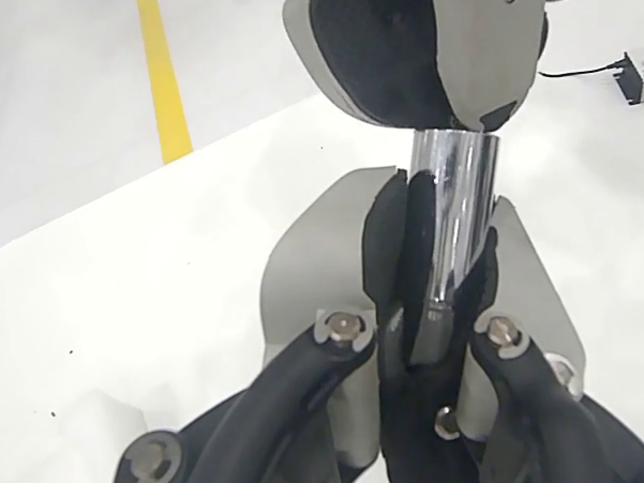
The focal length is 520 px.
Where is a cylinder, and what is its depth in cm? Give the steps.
Pixel: (455, 163)
Edge pixels: (436, 362), (457, 131)
Size in pixels = sqrt((457 - 436)^2 + (362 - 131)^2) = 232 px
True size ≈ 4.9 cm
Distance = focal length * true size / size in pixels = 520 * 4.9 / 232 = 11.0 cm
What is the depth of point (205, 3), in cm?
231.7
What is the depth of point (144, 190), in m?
0.52
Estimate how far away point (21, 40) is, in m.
2.62
